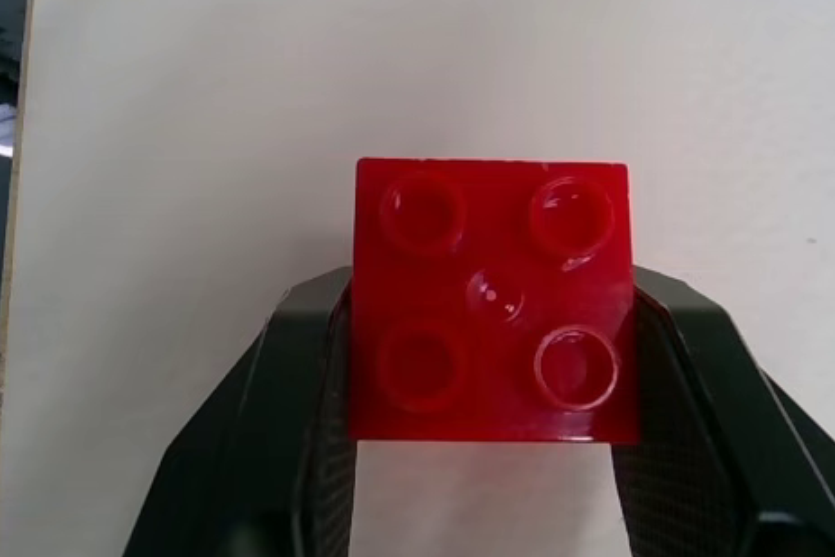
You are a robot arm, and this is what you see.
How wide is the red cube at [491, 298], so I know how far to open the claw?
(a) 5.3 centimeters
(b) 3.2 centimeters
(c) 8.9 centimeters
b

